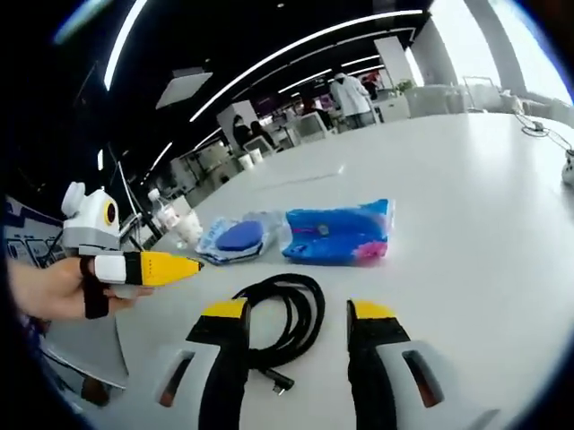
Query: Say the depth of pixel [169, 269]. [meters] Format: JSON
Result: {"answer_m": 0.142}
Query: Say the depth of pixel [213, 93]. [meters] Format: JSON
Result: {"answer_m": 3.620}
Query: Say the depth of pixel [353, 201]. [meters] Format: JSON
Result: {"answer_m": 0.299}
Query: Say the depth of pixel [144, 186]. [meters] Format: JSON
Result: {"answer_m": 3.767}
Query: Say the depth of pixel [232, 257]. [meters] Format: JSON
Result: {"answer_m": 0.289}
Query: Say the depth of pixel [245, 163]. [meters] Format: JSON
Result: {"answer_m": 1.067}
